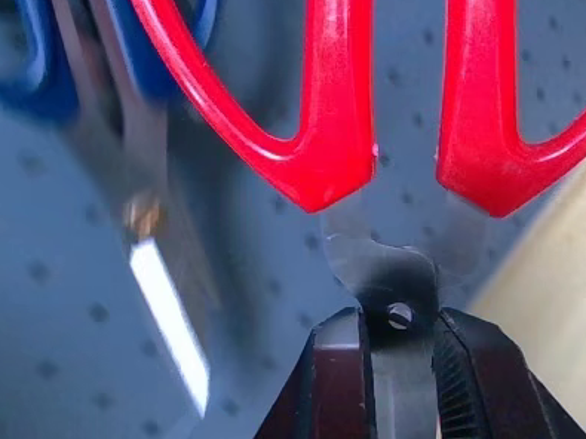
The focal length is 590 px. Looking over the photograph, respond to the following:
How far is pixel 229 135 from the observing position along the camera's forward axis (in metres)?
0.09

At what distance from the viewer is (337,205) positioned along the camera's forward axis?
0.09 metres

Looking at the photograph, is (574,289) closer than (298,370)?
No

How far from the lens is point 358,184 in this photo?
9.0cm

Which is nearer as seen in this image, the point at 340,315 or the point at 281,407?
the point at 281,407

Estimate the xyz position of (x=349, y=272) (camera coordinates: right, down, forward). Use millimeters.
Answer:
(9, 9, 96)

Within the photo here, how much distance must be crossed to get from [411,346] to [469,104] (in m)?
0.04

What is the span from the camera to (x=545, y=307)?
29.1 cm

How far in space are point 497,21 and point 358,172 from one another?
0.03 m

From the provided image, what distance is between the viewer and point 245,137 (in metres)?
0.09

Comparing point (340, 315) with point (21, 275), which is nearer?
point (340, 315)

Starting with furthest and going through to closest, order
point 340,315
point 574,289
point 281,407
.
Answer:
point 574,289 > point 340,315 > point 281,407

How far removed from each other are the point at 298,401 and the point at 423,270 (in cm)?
3.4

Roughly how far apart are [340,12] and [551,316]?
0.25 m

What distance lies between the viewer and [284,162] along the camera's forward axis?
0.09 m

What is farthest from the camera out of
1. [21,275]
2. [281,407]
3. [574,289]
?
[574,289]

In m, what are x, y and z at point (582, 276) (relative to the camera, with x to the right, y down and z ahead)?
(0.150, 0.029, 0.290)

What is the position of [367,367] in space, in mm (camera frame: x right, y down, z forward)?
(10, 20, 77)

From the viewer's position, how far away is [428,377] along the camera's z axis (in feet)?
0.32

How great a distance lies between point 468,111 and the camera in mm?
85

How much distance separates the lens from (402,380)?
0.10 m

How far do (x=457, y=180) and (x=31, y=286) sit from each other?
131 mm

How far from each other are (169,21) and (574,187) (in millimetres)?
299
